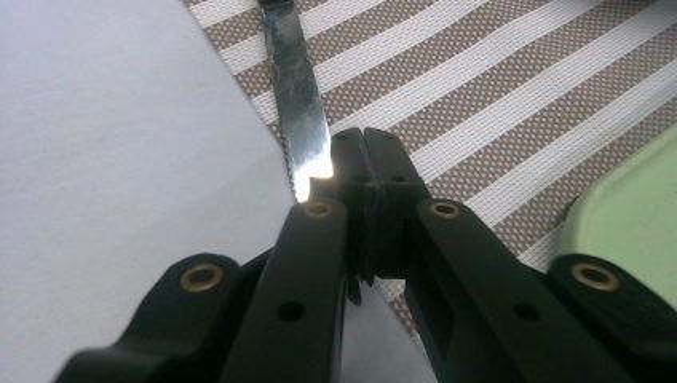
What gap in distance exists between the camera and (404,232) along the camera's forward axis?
0.277ft

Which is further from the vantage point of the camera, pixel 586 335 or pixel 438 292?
pixel 438 292

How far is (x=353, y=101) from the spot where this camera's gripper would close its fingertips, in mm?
28

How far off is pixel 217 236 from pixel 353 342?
0.163ft

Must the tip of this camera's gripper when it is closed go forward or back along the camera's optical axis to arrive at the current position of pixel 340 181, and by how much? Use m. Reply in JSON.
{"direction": "back", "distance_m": 0.023}

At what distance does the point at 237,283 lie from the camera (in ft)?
0.206

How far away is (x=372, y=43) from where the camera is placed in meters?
0.125

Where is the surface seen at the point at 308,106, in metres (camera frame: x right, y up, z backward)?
(-0.010, 0.028, -0.114)

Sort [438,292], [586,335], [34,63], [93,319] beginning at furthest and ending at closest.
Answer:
[34,63] > [93,319] > [438,292] > [586,335]

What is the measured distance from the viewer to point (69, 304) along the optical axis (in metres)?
0.096

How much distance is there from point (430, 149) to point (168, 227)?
0.085 meters

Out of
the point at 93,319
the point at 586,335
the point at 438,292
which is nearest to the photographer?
the point at 586,335

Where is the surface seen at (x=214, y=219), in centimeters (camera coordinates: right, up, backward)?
(-3.7, -0.8, -10.4)

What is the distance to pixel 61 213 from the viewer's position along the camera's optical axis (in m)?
0.103

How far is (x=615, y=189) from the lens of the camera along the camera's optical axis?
10.8cm

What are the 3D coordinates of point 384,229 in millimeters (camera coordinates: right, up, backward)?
(11, -9, -84)

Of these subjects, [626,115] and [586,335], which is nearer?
[586,335]

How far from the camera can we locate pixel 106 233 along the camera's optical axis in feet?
0.335

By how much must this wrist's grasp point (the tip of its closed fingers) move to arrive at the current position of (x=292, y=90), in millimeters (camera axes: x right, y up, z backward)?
(-20, 29, -8)

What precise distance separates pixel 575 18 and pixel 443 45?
5.5cm

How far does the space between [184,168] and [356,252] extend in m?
0.061

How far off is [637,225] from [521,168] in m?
0.038

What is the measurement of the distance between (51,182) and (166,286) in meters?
0.076

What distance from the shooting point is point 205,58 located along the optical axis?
0.121m

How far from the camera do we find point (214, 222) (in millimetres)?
104

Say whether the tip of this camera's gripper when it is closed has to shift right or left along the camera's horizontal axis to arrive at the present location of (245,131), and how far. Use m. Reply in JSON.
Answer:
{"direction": "left", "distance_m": 0.035}

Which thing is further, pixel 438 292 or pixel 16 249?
pixel 16 249
